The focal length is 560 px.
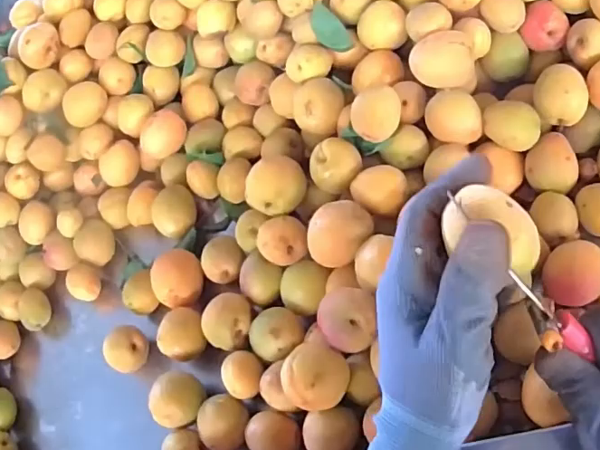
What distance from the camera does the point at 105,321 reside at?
1.824 feet

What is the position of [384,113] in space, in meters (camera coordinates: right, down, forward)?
(0.062, -0.086, 0.419)

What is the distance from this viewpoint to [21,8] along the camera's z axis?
584 millimetres

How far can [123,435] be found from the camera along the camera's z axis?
19.20 inches

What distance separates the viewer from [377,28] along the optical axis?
45.9cm

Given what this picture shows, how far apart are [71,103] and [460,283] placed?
0.511 meters

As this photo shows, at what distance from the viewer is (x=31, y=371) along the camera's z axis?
0.570 meters

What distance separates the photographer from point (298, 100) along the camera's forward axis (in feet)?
1.536

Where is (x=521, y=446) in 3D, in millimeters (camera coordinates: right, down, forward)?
(161, 168, 371)

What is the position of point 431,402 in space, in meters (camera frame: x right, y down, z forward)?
(0.055, 0.077, 0.227)

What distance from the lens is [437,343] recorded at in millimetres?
224

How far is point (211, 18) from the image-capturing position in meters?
0.545

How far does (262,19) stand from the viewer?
1.669 feet
